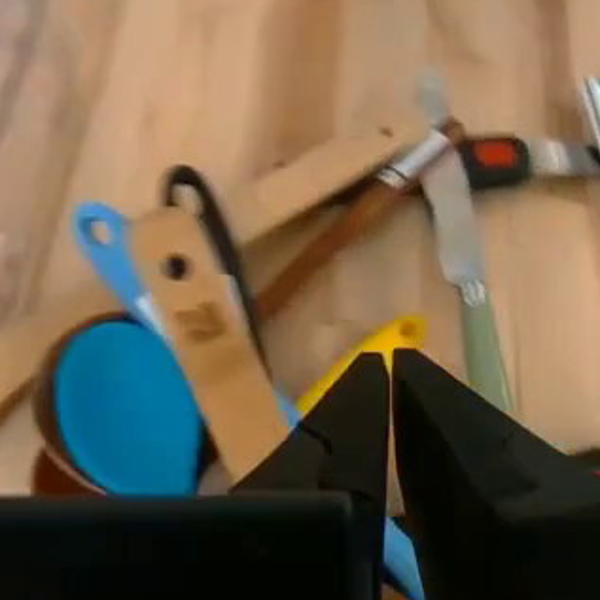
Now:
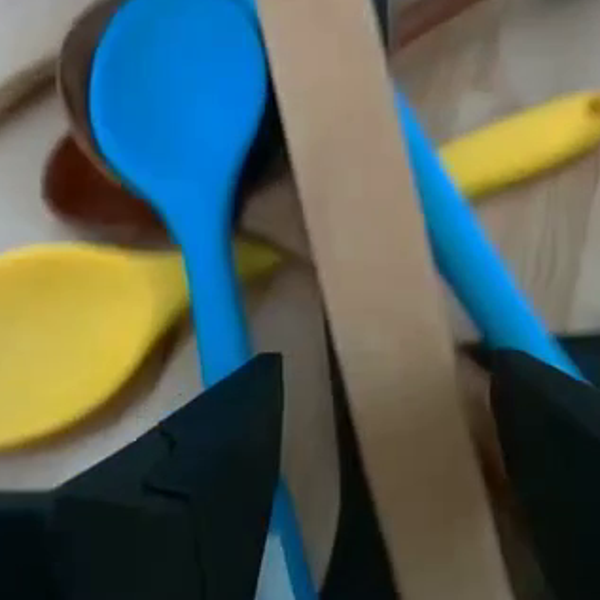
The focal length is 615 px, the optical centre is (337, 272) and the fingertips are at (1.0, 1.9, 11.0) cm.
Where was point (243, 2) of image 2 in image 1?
[162, 347]
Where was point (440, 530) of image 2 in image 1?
out of view
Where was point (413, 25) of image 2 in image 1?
[272, 302]
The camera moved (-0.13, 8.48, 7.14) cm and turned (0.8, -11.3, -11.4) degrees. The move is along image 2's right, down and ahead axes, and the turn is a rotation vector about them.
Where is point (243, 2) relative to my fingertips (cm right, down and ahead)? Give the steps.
In image 1: (162, 347)
Lens distortion: small
With the camera's turn undone = (162, 347) rotated by (-0.8, 11.3, 11.4) degrees = (275, 330)
Parallax in y = 330 - 2 = 328 px
Pixels from centre = 330 - 272 = 58 px
Depth = (focal length * move down - pixels from centre * move ahead) / parallax = (615 * 8.48 - 58 * 7.14) / 328 = (5215.2 - 414.12) / 328 = 4801.08 / 328 = 14.6 cm
Right of the camera = (x - centre x) * depth / focal length = (243 - 337) * 14.6 / 615 = -2.2 cm
Down from the camera = (y - centre y) * depth / focal length = (2 - 272) * 14.6 / 615 = -6.4 cm
From the fingertips = (right, down, depth) - fingertips = (-2.2, -6.4, 14.6) - (1.0, 1.9, 11.0) = (-3.2, -8.3, 3.6) cm
Would closing now pinch that exact spot? no
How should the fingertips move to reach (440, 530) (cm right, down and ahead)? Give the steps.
In image 1: out of view, so can't triangulate
Depth: about 10.8 cm
Right of the camera = (x - centre x) * depth / focal length = (440 - 337) * 10.8 / 615 = 1.8 cm
Down from the camera = (y - centre y) * depth / focal length = (530 - 272) * 10.8 / 615 = 4.5 cm
From the fingertips = (right, down, depth) - fingertips = (1.8, 4.5, 10.8) - (1.0, 1.9, 11.0) = (0.8, 2.6, -0.2) cm
Would closing now pinch that exact spot? no
